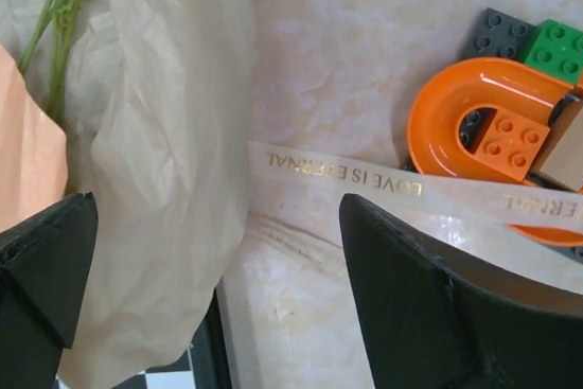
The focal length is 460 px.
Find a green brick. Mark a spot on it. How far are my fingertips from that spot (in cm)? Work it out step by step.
Where the fingertips would meet: at (213, 201), depth ≈ 14.9 cm
Green brick: at (561, 47), depth ≈ 27.8 cm
Forward = object depth − fingertip depth = 27.8 − 14.9 = 12.9 cm
Right of the fingertips ≈ 21.0 cm
Down from the fingertips ≈ -7.6 cm
Straight-line distance = √(forward² + right² + down²) = √(12.9² + 21.0² + (-7.6)²) = 25.8 cm
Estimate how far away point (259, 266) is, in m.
0.35
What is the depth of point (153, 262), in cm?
23.9
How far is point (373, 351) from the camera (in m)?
0.12
